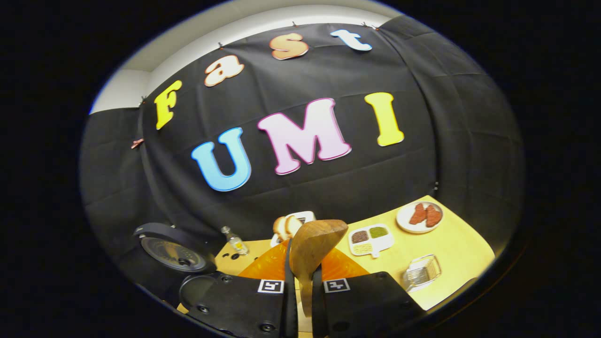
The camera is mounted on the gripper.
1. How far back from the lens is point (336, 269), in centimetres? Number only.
7.8
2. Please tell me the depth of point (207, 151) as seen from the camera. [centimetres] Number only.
66.5
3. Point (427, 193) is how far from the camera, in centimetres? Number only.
71.0
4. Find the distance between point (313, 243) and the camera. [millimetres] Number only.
75
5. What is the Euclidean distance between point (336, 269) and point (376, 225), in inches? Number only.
22.2
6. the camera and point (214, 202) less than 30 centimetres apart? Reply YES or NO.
NO
